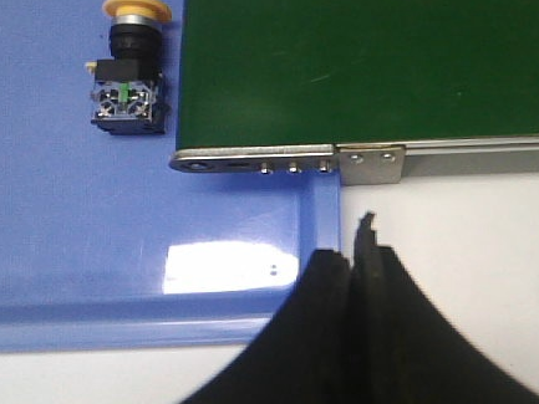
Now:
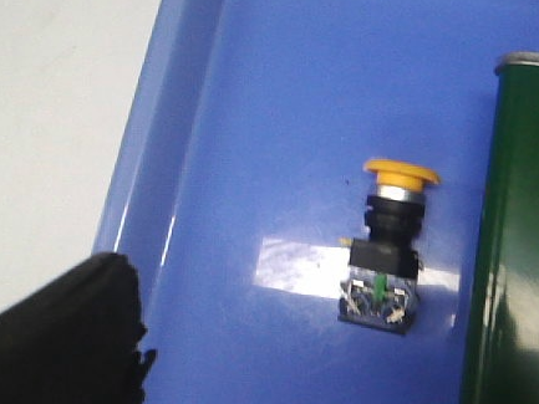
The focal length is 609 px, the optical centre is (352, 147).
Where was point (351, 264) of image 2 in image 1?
[97, 79]
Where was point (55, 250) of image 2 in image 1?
out of view
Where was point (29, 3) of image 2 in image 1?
out of view
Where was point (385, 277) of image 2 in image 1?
[128, 84]
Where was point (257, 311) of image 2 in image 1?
[33, 149]
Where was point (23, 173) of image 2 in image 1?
out of view
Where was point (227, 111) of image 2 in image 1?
out of view
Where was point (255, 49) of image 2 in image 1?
out of view
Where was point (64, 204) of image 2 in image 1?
out of view
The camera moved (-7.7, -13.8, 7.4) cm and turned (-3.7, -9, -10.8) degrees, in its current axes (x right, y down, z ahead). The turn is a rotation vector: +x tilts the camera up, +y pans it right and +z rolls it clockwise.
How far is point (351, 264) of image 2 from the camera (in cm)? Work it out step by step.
In image 1: (97, 79)
Lens distortion: small
With the camera's turn undone = (97, 79) rotated by (3.7, 9, 10.8) degrees = (220, 7)
Disparity in y = 7 - 264 = -257 px
Pixels from centre = 7 - 147 = -140 px
Depth = (focal length · move down - pixels from centre · move ahead) / disparity = (609 · (-13.8) - (-140) · 7.4) / (-257) = (-8404.2 - (-1036)) / (-257) = -7368.2 / (-257) = 28.7 cm
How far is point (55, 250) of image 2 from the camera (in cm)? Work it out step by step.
In image 1: out of view, so can't triangulate
Estimated depth ≈ 33.8 cm
